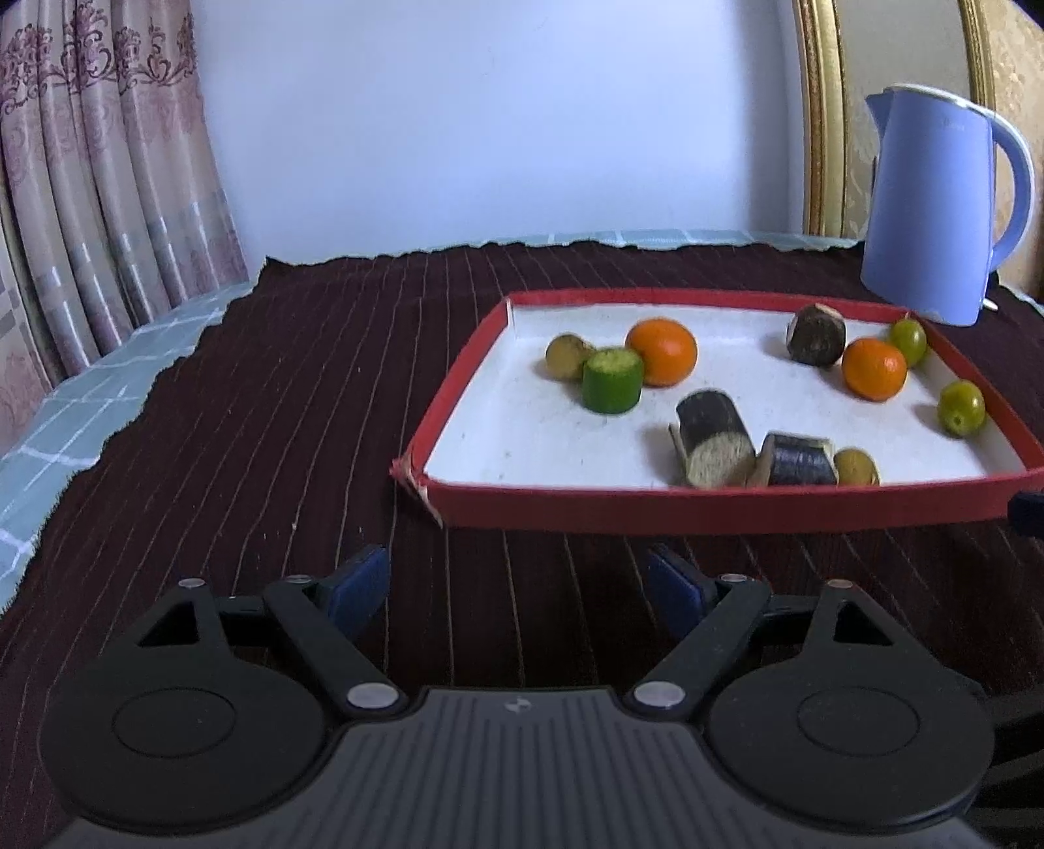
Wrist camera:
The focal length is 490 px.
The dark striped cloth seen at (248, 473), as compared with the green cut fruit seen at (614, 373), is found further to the left in the image.
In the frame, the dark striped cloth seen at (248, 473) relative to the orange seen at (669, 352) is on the left.
